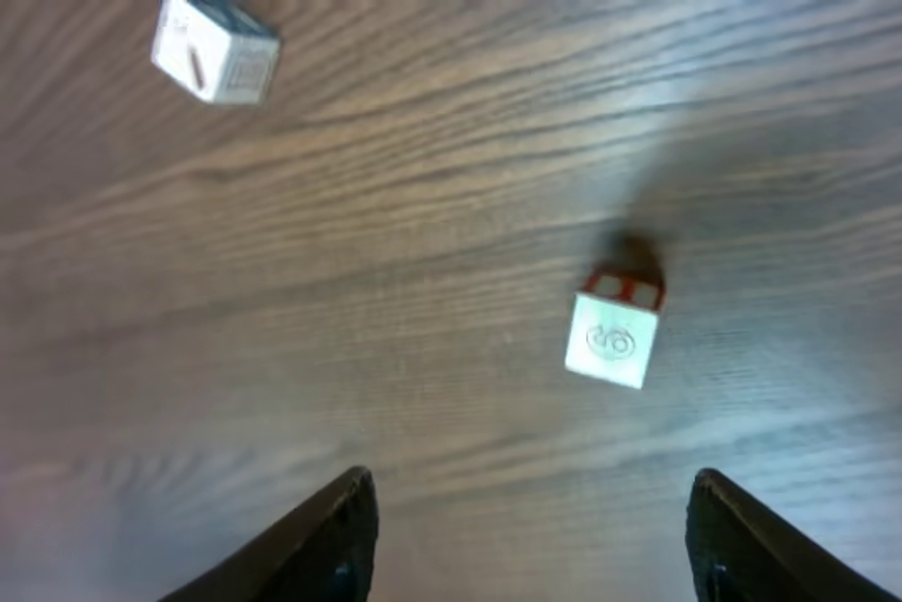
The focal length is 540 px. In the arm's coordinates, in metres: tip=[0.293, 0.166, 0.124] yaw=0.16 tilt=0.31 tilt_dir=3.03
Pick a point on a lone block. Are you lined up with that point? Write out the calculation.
Lone block: pixel (608, 340)
Going straight down, the gripper lands at: (616, 307)
Gap right in the picture ≈ -0.002 m
Gap up in the picture ≈ -0.012 m
Picture right, in the arm's axes = (cos(yaw), sin(yaw)) = (cos(0.16), sin(0.16)) = (0.987, 0.159)
Picture up, in the arm's axes = (-sin(yaw), cos(yaw)) = (-0.159, 0.987)
Move = gap right × picture right + gap up × picture up = -0.002 × (0.987, 0.159) + (-0.012) × (-0.159, 0.987) = (0.000, -0.012) m
New position = tip + move = (0.293, 0.166) + (0.000, -0.012) = (0.293, 0.154) m
Length of the move = √(0.000² + (-0.012)²) = 0.012 m
Lined up (within 0.02 m)? 0.012 < 0.02, so yes
